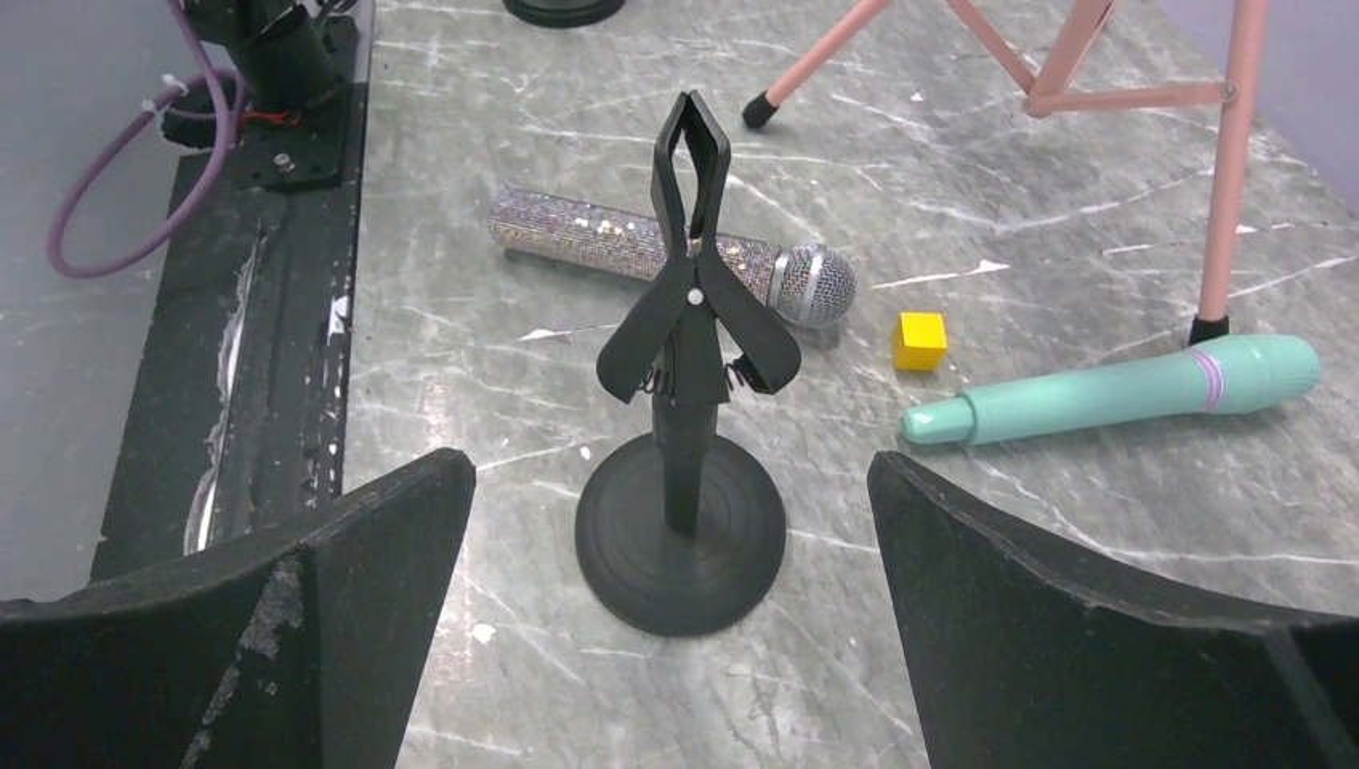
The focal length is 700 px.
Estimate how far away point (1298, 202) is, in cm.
50.7
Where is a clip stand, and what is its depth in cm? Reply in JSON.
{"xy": [681, 524], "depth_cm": 34.6}
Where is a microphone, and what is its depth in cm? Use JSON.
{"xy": [1242, 372], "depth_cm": 38.2}
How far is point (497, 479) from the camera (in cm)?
38.3
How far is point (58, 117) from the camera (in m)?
0.522
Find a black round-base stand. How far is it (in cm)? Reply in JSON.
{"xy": [677, 583], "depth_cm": 34.6}
